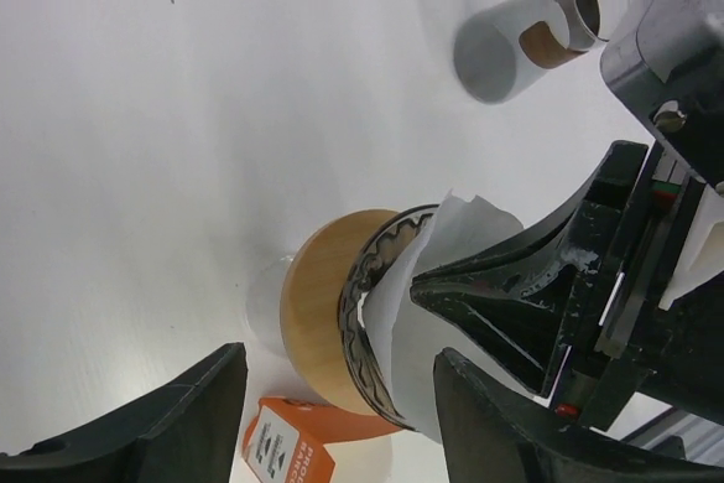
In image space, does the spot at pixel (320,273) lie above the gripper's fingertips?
Yes.
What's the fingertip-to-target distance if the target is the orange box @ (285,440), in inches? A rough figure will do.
Right now, the orange box is 8 inches from the gripper tips.
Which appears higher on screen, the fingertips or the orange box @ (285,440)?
In the photo, the fingertips appear higher than the orange box @ (285,440).
